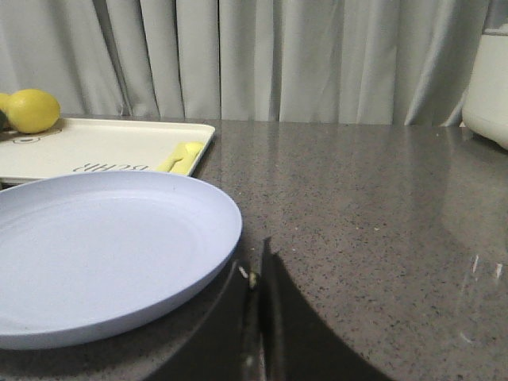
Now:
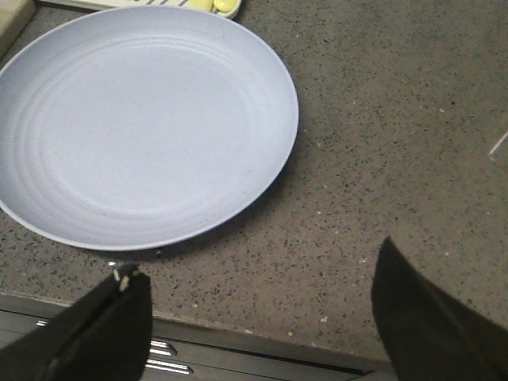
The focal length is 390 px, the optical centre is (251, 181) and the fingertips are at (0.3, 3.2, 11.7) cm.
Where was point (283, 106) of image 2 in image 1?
[229, 228]
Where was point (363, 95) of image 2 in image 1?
[303, 224]
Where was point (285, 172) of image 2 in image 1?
[226, 272]
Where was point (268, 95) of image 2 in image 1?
[215, 223]
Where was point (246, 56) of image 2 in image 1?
[195, 199]
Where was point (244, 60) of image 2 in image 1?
[193, 202]
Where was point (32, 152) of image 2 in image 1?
out of view
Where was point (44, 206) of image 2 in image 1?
out of view
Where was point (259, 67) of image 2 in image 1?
[207, 203]
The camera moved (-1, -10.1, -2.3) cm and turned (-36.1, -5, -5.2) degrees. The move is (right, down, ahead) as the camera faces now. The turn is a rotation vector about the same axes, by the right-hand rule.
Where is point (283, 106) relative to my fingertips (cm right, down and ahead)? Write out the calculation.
Same point in image 1: (229, 228)
Lens distortion: small
Corrected for the turn = (229, 228) rotated by (36.1, 5, 5.2) degrees = (271, -38)
Parallax in y = -38 − 106 = -144 px
Pixels from centre = -38 − 181 = -219 px
Depth = (focal length × move down − pixels from centre × move ahead) ÷ parallax = (390 × (-10.1) − (-219) × (-2.3)) ÷ (-144) = (-3939 − 503.7) ÷ (-144) = -4442.7 ÷ (-144) = 30.9 cm
Right of the camera = (x − centre x) × depth ÷ focal length = (283 − 251) × 30.9 ÷ 390 = 2.5 cm
Down from the camera = (y − centre y) × depth ÷ focal length = (106 − 181) × 30.9 ÷ 390 = -5.9 cm
From the fingertips = (right, down, depth) − fingertips = (2.5, -5.9, 30.9) − (0.3, 3.2, 11.7) = (2.2, -9.1, 19.2) cm
Between the fingers? no
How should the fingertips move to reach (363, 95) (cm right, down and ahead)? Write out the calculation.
Same point in image 1: (303, 224)
Lens distortion: small
Corrected for the turn = (303, 224) rotated by (36.1, 5, 5.2) degrees = (357, -36)
Parallax in y = -36 − 95 = -131 px
Pixels from centre = -36 − 181 = -217 px
Depth = (focal length × move down − pixels from centre × move ahead) ÷ parallax = (390 × (-10.1) − (-217) × (-2.3)) ÷ (-131) = (-3939 − 499.1) ÷ (-131) = -4438.1 ÷ (-131) = 33.9 cm
Right of the camera ≈ 9.6 cm
Down from the camera ≈ -7.4 cm
From the fingertips = (right, down, depth) − fingertips = (9.6, -7.4, 33.9) − (0.3, 3.2, 11.7) = (9.3, -10.6, 22.2) cm
Between the fingers? no
